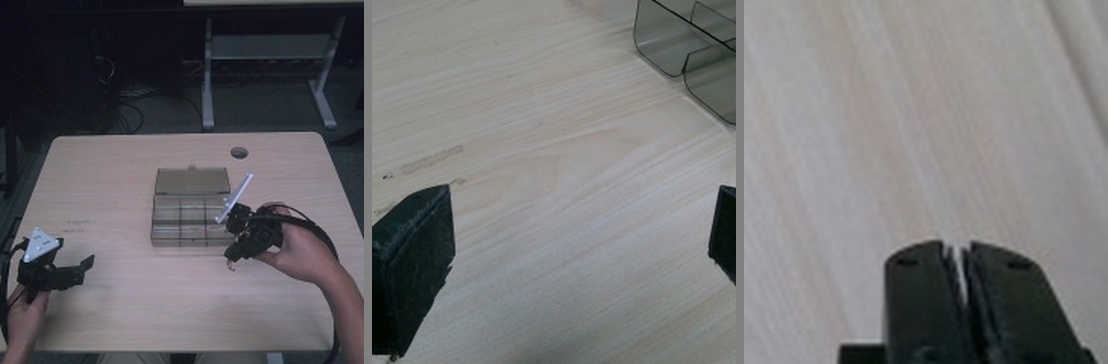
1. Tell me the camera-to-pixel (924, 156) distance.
0.220 m.
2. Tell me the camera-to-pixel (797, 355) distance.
0.212 m.
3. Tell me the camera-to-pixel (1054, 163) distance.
0.218 m.
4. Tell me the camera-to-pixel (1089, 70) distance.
0.222 m.
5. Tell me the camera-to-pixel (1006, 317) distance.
0.084 m.
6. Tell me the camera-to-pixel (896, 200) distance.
0.218 m.
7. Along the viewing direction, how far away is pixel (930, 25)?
0.226 m.
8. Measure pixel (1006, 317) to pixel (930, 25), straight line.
0.154 m.
